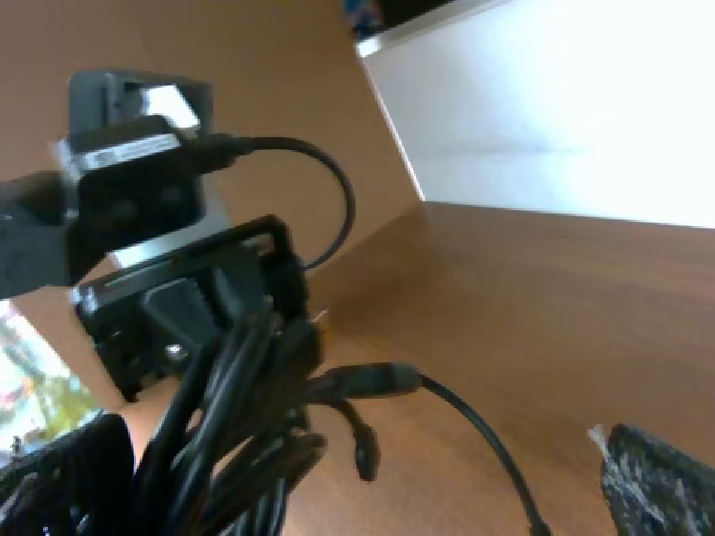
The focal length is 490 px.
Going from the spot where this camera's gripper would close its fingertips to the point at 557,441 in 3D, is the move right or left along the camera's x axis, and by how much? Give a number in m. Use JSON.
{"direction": "right", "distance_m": 0.193}

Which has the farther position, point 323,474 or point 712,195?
point 712,195

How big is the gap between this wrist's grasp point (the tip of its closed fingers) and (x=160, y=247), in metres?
0.170

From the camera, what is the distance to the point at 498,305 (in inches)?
27.20

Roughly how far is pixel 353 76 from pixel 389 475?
82.6cm

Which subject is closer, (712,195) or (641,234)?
(712,195)

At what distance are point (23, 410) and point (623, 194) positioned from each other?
93.77 inches

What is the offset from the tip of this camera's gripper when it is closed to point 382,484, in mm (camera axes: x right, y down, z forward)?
(24, 195, 416)

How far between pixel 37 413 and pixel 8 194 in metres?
2.289

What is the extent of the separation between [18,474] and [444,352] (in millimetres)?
613

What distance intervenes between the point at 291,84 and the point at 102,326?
87.0 cm

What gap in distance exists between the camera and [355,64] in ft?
3.406

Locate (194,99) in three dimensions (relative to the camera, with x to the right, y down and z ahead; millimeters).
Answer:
(-88, -91, 263)

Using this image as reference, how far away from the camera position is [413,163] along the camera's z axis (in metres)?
1.119

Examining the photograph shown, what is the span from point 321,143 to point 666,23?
2.138 ft

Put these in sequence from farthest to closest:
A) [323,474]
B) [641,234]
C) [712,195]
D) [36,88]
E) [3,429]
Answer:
1. [3,429]
2. [36,88]
3. [641,234]
4. [712,195]
5. [323,474]

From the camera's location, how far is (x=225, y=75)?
0.912 m

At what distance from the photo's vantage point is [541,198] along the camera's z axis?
0.863 meters

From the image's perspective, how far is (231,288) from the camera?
20.9cm

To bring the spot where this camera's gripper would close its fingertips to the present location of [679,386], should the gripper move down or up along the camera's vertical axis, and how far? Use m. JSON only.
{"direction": "down", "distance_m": 0.080}

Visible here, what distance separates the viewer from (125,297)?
0.659 feet

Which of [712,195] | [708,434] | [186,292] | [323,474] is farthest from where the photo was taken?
[712,195]

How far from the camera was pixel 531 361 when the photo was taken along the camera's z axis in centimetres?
57.1

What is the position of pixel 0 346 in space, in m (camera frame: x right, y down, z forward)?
(-1.452, 0.319, 2.002)

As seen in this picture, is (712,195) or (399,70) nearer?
(712,195)

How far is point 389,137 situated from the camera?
3.640 feet

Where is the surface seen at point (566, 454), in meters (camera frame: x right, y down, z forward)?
(0.198, 0.176, 0.448)
